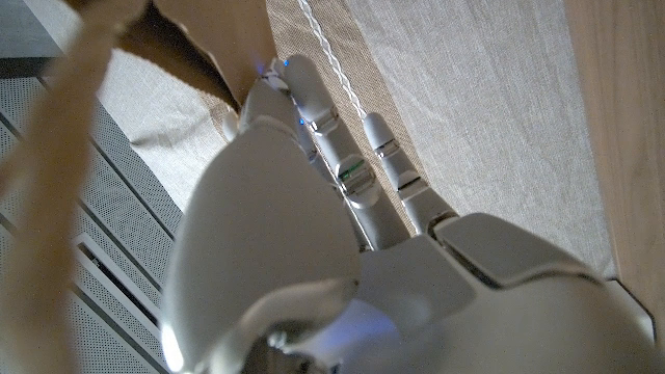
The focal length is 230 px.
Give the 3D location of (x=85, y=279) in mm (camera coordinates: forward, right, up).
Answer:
(949, -993, -328)

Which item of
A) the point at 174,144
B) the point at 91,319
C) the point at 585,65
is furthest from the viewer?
the point at 91,319

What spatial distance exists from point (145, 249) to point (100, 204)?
0.269 meters

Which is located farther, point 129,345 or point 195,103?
point 129,345

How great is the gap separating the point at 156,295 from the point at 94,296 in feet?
0.734

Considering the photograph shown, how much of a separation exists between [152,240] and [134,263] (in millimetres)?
120

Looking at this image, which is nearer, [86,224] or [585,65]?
[585,65]

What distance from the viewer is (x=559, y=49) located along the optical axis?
305 millimetres

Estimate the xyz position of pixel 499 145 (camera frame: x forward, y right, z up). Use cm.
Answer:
(37.0, 27.5, 6.9)

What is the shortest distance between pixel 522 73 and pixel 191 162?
2.090 feet

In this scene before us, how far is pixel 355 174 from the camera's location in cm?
11.3

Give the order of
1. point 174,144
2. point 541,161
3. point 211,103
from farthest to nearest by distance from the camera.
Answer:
1. point 174,144
2. point 211,103
3. point 541,161

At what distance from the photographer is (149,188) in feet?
4.043

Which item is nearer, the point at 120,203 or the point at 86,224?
the point at 86,224

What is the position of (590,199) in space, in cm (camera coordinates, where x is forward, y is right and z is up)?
(37.0, 42.1, -1.0)

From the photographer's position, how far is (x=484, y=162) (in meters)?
0.385

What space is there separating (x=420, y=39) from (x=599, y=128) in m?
0.262

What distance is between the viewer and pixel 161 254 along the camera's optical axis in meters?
1.191

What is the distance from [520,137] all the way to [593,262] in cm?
25.4

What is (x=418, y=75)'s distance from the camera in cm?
35.7

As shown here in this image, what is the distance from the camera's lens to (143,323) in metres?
1.052

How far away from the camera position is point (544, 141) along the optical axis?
354 mm

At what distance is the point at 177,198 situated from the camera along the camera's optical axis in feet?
2.045
